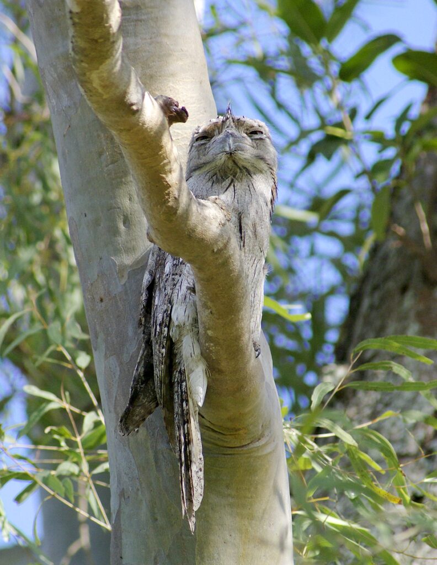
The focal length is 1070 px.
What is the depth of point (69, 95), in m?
0.946
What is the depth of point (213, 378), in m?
0.782
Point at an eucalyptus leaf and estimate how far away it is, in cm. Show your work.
Pixel: (366, 56)
Edges: (340, 77), (393, 34)
Size in the image = √((393 - 340)² + (77 - 34)²) = 68 px
True size ≈ 8.5 cm
Distance from the camera = focal length × true size / size in the image = 1070 × 8.5 / 68 = 133.8 cm
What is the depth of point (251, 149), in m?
0.946
